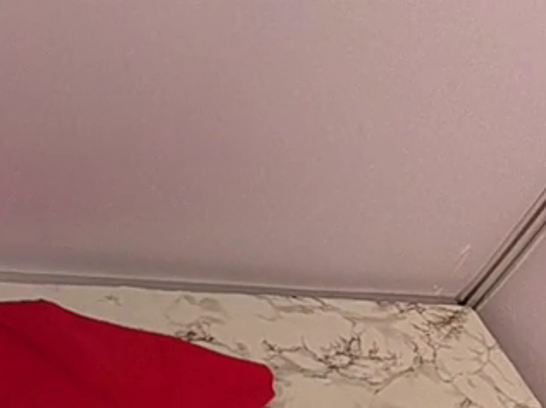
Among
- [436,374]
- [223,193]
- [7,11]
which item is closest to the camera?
[7,11]

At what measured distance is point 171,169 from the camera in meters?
0.546

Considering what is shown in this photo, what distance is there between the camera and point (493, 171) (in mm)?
770

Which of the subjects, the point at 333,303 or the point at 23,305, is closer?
the point at 23,305

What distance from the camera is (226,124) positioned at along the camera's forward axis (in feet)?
1.779

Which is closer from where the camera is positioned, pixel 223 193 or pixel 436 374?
pixel 223 193

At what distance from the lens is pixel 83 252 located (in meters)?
0.558

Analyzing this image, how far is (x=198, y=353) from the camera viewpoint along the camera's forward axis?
1.749 ft

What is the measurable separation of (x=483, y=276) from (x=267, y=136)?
0.549 meters

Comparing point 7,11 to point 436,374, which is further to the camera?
point 436,374

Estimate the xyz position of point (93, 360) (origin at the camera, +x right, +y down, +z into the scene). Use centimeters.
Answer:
(-15.3, 13.3, 46.9)

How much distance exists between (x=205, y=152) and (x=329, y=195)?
0.568 feet

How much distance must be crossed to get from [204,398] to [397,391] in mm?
261

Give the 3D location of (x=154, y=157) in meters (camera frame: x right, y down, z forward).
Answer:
(-0.109, -0.044, 0.529)

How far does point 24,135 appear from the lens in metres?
0.454

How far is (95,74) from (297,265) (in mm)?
363

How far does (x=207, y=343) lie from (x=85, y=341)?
0.419ft

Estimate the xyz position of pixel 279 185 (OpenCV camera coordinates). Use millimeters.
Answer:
(7, -20, 618)

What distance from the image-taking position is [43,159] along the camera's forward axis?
47.6 cm

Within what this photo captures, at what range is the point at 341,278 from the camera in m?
0.772

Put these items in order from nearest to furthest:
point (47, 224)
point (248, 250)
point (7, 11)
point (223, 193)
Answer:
1. point (7, 11)
2. point (47, 224)
3. point (223, 193)
4. point (248, 250)

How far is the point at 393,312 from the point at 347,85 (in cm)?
35.4

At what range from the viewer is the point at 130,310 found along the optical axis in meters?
0.545
